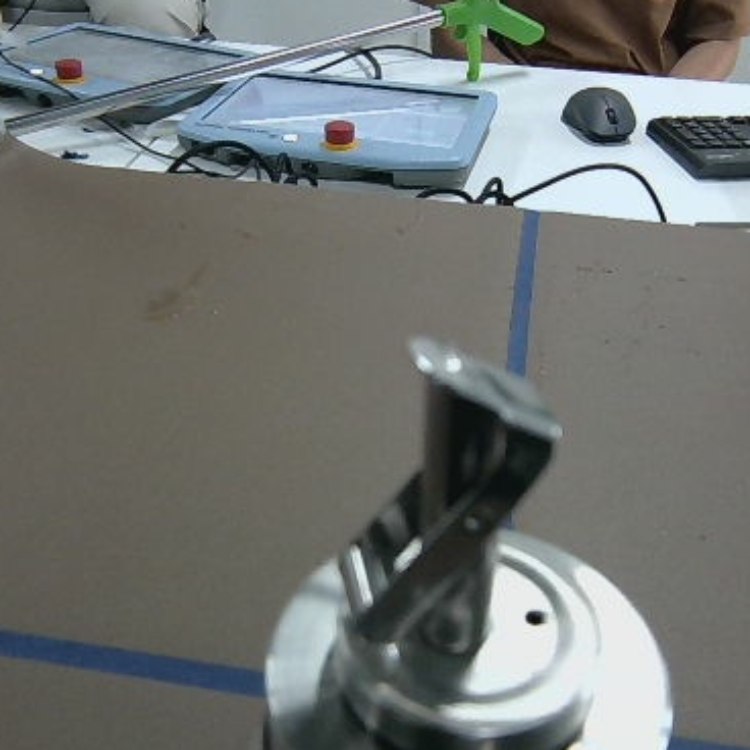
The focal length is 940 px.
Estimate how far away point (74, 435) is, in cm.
41.6
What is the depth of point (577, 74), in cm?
122.8
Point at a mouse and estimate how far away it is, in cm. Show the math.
Pixel: (596, 113)
Endpoints: (561, 116), (632, 116)
Size in the image = 632 - 561 = 71 px
True size: about 7.9 cm
Depth = focal length * true size / size in the image = 940 * 7.9 / 71 = 104.6 cm
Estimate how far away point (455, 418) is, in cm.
9.8
